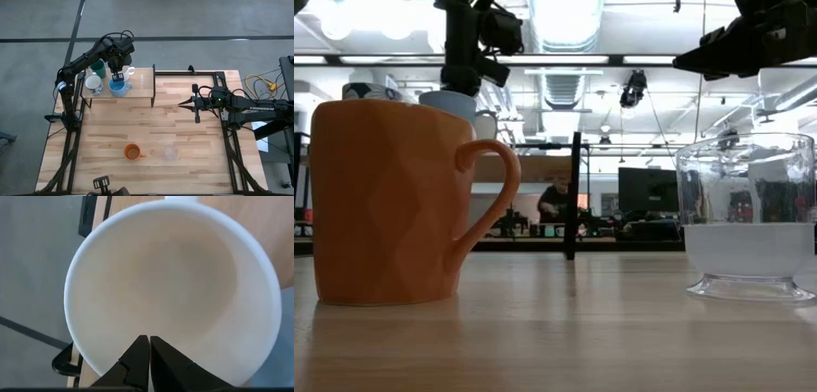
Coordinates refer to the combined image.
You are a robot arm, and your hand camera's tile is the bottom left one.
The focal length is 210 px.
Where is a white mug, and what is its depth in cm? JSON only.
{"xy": [172, 287], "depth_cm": 13.8}
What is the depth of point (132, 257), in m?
0.119
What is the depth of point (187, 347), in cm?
13.2
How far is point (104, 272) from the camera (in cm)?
11.3
